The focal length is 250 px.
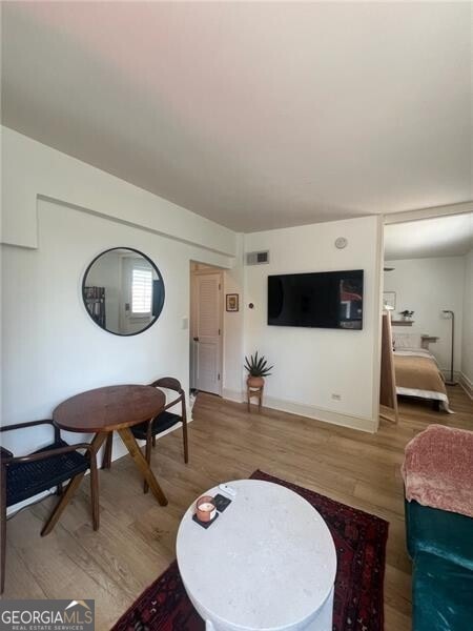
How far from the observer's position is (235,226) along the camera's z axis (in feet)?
11.5

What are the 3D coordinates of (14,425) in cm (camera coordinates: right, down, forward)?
(-146, 72, 165)

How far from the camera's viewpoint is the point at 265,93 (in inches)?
50.8

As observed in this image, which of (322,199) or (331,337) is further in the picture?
(331,337)

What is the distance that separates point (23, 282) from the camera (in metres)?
1.78

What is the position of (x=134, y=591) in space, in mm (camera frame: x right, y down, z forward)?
(-519, 1397, 1278)

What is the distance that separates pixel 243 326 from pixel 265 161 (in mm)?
2415

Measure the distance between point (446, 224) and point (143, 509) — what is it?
4.59 meters

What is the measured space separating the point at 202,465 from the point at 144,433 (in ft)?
2.20

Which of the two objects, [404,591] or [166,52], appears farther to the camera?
[404,591]

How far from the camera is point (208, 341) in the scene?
14.2 feet

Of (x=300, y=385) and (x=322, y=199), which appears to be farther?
(x=300, y=385)

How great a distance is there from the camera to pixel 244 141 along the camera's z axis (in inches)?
66.0

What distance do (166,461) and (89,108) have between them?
2.70m

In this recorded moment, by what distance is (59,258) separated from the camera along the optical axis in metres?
1.96

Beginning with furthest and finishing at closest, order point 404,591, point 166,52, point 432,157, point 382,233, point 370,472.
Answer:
point 382,233 → point 370,472 → point 432,157 → point 404,591 → point 166,52

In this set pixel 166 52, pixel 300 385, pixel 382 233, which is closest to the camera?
pixel 166 52

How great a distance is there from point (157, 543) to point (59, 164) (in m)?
2.64

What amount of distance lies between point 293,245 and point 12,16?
3009mm

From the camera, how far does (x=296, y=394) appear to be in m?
3.50

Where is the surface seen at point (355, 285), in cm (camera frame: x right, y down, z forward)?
(144, -36, 305)

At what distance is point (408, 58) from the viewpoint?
3.59 feet

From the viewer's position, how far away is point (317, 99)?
132cm
